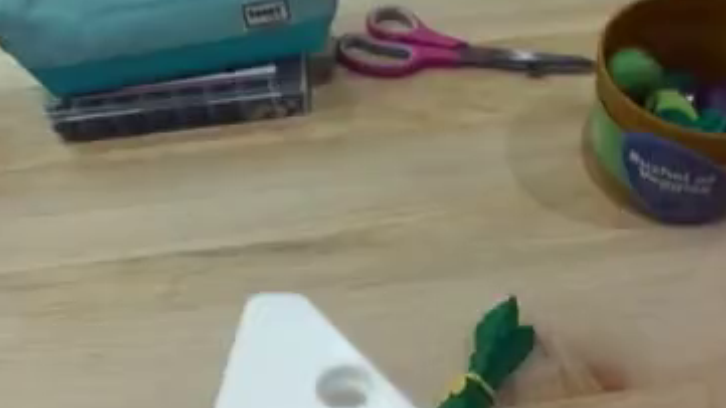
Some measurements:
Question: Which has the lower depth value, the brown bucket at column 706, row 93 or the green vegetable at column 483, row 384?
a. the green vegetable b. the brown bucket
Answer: a. the green vegetable

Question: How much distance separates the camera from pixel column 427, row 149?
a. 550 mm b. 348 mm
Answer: a. 550 mm

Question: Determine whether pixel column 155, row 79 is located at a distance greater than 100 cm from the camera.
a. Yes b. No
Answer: b. No

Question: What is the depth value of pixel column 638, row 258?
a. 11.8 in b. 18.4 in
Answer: b. 18.4 in

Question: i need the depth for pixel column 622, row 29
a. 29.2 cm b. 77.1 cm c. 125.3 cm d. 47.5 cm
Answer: d. 47.5 cm

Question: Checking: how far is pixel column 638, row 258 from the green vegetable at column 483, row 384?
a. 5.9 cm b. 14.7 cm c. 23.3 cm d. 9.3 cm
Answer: b. 14.7 cm

